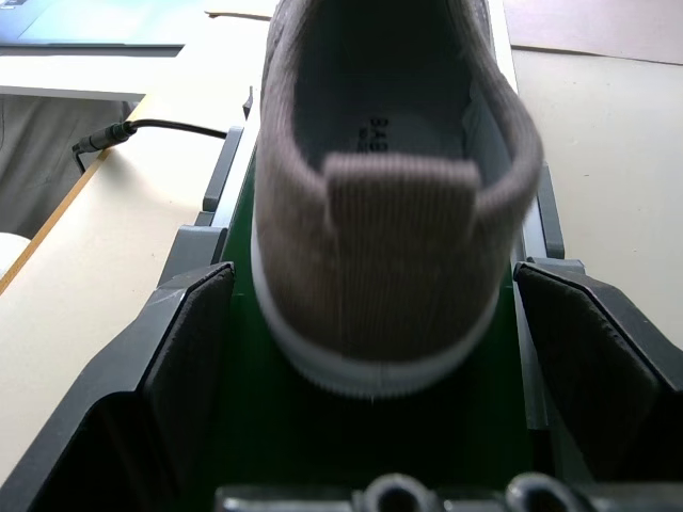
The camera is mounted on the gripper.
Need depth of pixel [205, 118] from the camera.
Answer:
That's 23.8 cm.
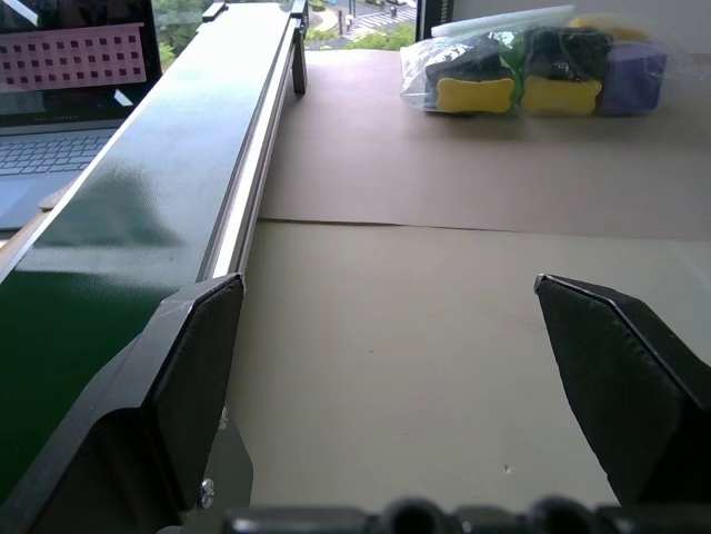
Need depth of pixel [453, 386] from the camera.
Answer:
That's 20.5 cm.
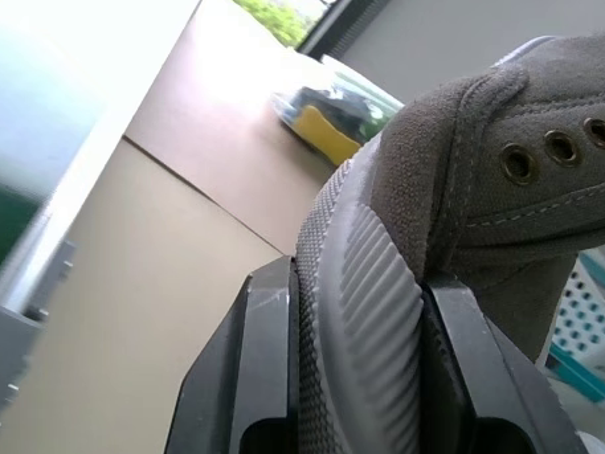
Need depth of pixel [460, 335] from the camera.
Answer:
That's 6.8 cm.
